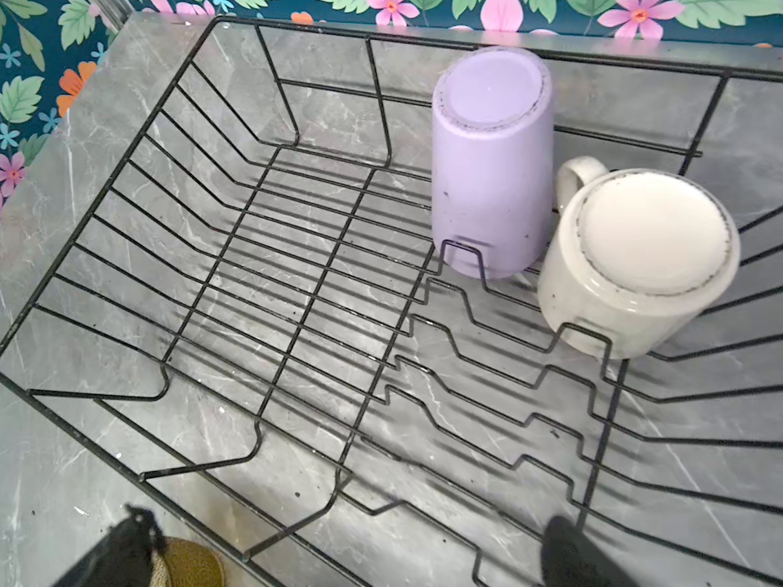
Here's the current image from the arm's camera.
Operator: Along the horizontal axis of the image, is the white mug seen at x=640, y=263 left or right of the lavender tumbler?
1. left
2. right
Robot: 2. right
Operator: is the lavender tumbler less than 8 centimeters across
1. Yes
2. No
Robot: 1. Yes
Operator: On screen, relative to the lavender tumbler, is the white mug up or down?
1. down
2. up
Robot: 1. down
